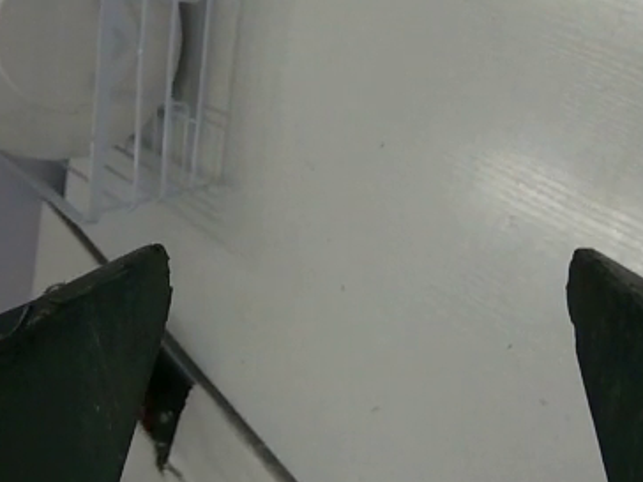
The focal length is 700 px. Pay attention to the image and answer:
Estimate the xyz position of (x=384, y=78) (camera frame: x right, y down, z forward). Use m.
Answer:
(0.040, -0.104, 0.436)

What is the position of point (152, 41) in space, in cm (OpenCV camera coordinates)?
(-14.4, -17.1, 59.5)

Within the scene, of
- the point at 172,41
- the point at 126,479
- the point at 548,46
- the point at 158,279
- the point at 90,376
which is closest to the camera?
the point at 90,376

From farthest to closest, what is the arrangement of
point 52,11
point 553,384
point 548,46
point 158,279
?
point 52,11 → point 553,384 → point 548,46 → point 158,279

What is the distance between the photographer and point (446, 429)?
43.2 centimetres

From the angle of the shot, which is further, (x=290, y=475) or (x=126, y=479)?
(x=126, y=479)

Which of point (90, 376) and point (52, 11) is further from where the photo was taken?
point (52, 11)

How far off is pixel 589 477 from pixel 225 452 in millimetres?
356

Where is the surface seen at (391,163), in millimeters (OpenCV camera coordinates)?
(45, -50, 441)

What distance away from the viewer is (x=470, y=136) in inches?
15.28

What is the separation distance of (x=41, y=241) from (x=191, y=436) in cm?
40.2

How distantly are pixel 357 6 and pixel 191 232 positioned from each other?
288 millimetres

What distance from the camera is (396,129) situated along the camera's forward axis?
0.43 meters

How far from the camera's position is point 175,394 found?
683 millimetres

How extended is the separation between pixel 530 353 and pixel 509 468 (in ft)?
0.23

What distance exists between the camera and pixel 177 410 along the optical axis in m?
0.68

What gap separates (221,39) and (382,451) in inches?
13.68

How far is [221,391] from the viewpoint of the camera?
63.7 centimetres

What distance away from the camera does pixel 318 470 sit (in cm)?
53.9

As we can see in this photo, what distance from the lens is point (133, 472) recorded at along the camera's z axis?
0.80 meters

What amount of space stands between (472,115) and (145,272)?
28.3 cm

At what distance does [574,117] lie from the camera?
335 millimetres

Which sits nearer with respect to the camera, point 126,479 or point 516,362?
point 516,362
